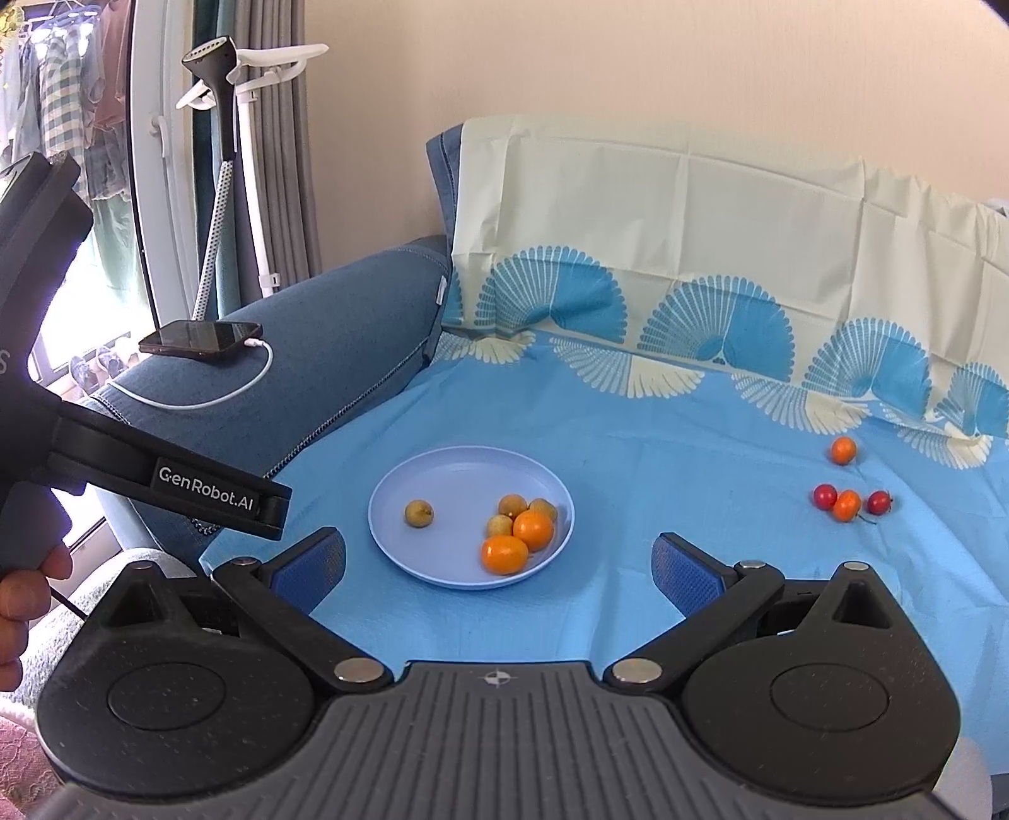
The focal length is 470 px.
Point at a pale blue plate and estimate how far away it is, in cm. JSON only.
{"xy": [464, 482], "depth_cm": 50.2}
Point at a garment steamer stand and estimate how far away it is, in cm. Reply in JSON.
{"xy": [222, 64], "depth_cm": 54.2}
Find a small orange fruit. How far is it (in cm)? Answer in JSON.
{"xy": [842, 451], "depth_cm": 50.5}
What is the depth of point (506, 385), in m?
0.697
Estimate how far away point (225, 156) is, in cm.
67.7
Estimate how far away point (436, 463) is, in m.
0.515
